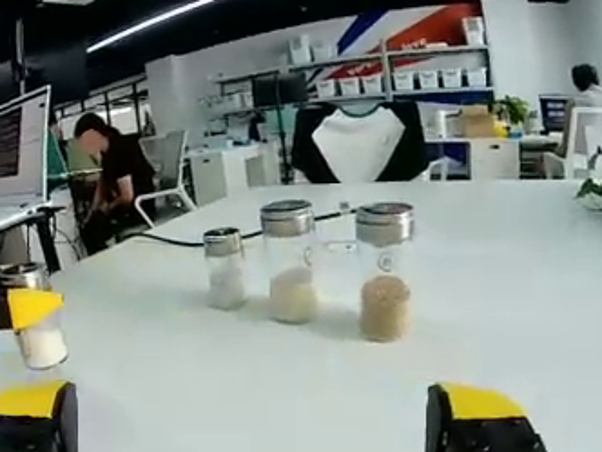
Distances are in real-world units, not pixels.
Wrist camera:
- Checking: how far is point (x=436, y=57) from point (x=285, y=235)?
- Approximately 487.7 centimeters
- What's the distance from my viewpoint to point (x=436, y=57)?
- Approximately 436.5 centimeters
- Ranking point (x=285, y=235) and point (x=109, y=144) by distance from the camera, which comes out farther?
- Point (x=109, y=144)
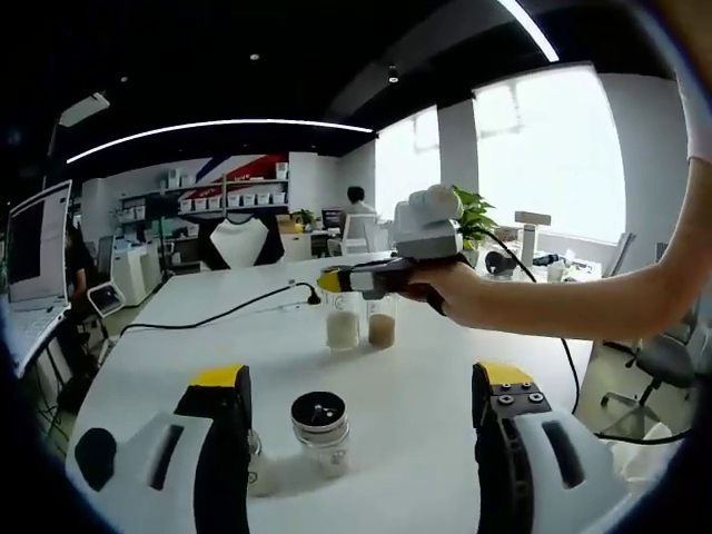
- Checking: how far is the small black-capped jar @ (x=318, y=428) from the white table @ (x=412, y=378)?
- Approximately 20.6 centimeters
- What's the distance from my viewpoint to point (x=453, y=269)?
- Approximately 21.9 centimeters
- Ranking point (x=450, y=109) and the white table @ (x=412, y=378) by distance from the camera, which comes out farther?
- Point (x=450, y=109)
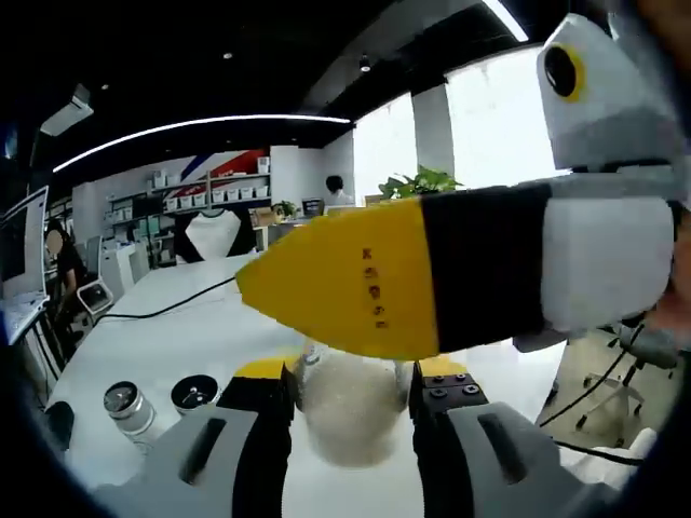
- Checking: how far is the seasoning bottle @ (x=348, y=416) from point (x=423, y=404)?
- Approximately 3.0 centimeters
- What's the distance from my viewpoint to the seasoning bottle @ (x=348, y=416)?
- Approximately 7.5 centimeters
- Ranking point (x=434, y=412) and point (x=475, y=177) by distance from the camera, which comes out farther?
- Point (x=475, y=177)
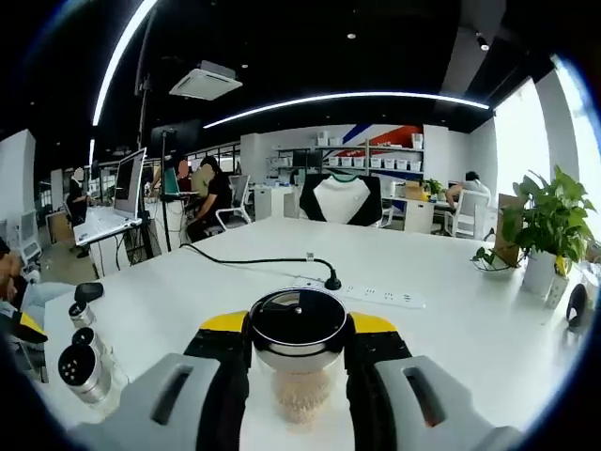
- Checking: how far is the seasoning bottle @ (x=299, y=370) from the white desk @ (x=451, y=319)?
- Approximately 34.9 centimeters
- What's the distance from my viewpoint to point (x=394, y=268)?
- Approximately 48.8 centimeters
- Ranking the white desk @ (x=451, y=319) and the seasoning bottle @ (x=299, y=370) by distance from the camera, which comes out farther?
- The white desk
